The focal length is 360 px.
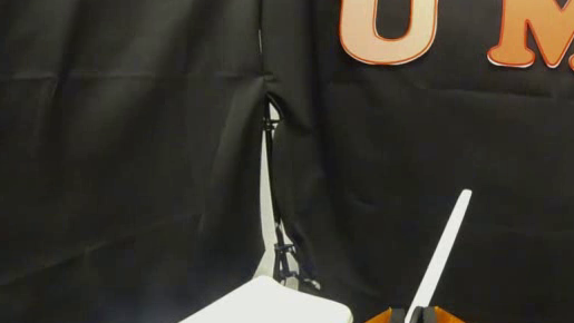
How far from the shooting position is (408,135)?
1.060 meters

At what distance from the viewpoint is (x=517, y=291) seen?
3.073ft

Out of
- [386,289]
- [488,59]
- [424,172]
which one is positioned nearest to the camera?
[488,59]

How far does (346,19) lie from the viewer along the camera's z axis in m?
1.091

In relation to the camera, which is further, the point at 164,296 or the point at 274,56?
the point at 274,56

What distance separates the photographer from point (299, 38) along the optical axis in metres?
1.241

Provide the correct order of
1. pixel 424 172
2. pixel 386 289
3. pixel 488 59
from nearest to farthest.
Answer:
pixel 488 59 → pixel 424 172 → pixel 386 289

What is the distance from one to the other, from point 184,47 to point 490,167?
3.254 feet

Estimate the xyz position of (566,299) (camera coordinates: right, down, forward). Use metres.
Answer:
(0.869, 0.551, 0.831)

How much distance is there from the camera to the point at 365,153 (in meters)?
1.186

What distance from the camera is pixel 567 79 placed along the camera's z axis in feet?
2.386

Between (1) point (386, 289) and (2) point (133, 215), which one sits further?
(1) point (386, 289)

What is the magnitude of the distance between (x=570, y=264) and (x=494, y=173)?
0.438 m

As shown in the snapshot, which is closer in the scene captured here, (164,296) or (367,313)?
(164,296)

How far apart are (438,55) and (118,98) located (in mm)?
897

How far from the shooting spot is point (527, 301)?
0.920 metres

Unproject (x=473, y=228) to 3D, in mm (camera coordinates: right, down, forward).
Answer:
(567, 250, 993)

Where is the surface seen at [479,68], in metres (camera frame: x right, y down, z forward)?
(0.527, -0.310, 0.876)

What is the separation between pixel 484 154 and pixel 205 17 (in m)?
0.979

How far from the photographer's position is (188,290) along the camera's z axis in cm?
108.7

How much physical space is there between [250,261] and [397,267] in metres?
0.583

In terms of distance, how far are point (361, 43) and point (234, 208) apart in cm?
78.5

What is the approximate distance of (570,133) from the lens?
2.473 feet
